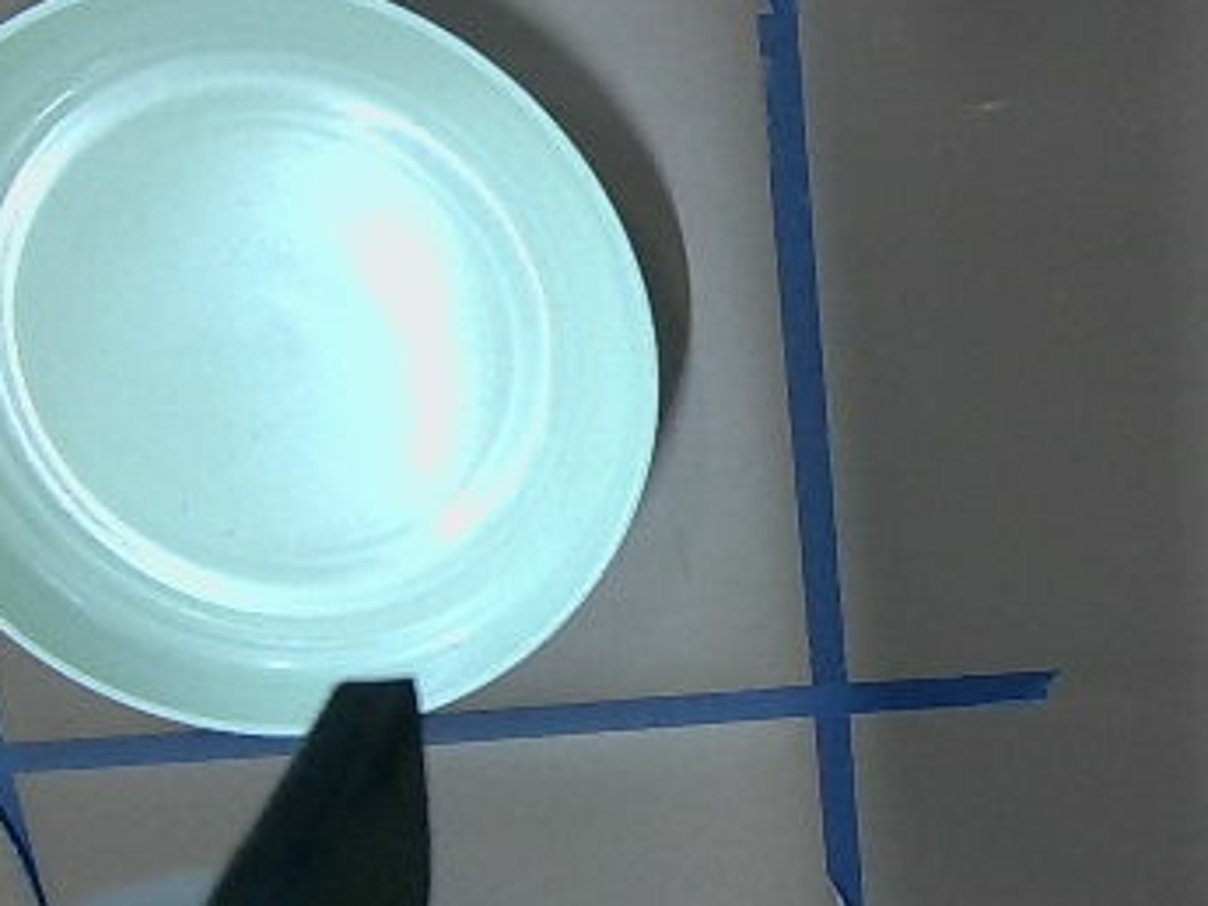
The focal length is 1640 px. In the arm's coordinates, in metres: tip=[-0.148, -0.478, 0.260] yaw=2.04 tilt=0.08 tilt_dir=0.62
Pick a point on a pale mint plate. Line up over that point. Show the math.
Pale mint plate: pixel (257, 355)
Going straight down, the gripper lands at: (848, 175)
Error right in the picture ≈ -0.151 m
Error up in the picture ≈ -0.042 m
Picture right, in the arm's axes = (cos(yaw), sin(yaw)) = (cos(2.04), sin(2.04)) = (-0.452, 0.892)
Picture up, in the arm's axes = (-sin(yaw), cos(yaw)) = (-0.892, -0.452)
Move = error right × picture right + error up × picture up = -0.151 × (-0.452, 0.892) + (-0.042) × (-0.892, -0.452) = (0.106, -0.116) m
New position = tip + move = (-0.148, -0.478) + (0.106, -0.116) = (-0.042, -0.594) m
Length of the move = √(0.106² + (-0.116)²) = 0.157 m
Already lined up (within 0.02 m)? 0.157 ≥ 0.02, so no
